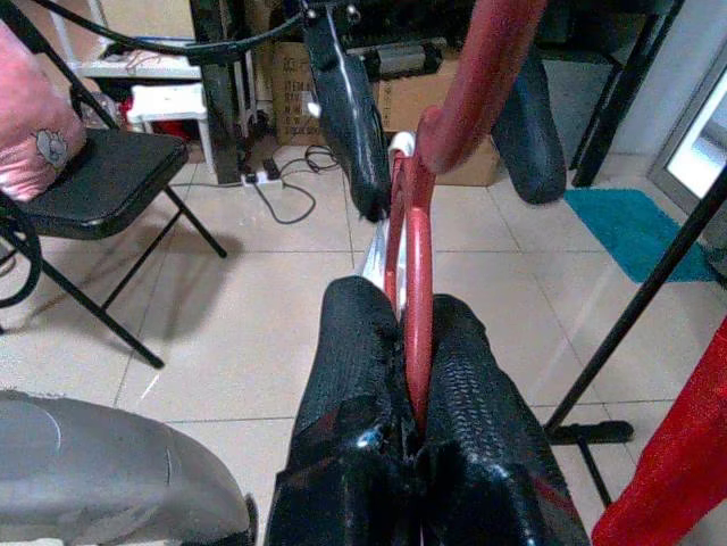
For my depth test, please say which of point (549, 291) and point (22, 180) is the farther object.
In terms of distance to the camera, between point (549, 291) and point (22, 180) the larger belongs to point (549, 291).
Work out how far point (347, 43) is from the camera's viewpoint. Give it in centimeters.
The depth of point (347, 43) is 16.4 centimetres.
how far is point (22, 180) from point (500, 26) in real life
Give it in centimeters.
Measured point to point, point (500, 26) and point (22, 180) are 105.4 centimetres apart.
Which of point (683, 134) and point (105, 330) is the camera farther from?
Between point (683, 134) and point (105, 330), the more distant from the lens is point (683, 134).
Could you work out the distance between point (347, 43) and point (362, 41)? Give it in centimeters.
Point (362, 41) lies at a distance from point (347, 43) of about 0.8 centimetres.
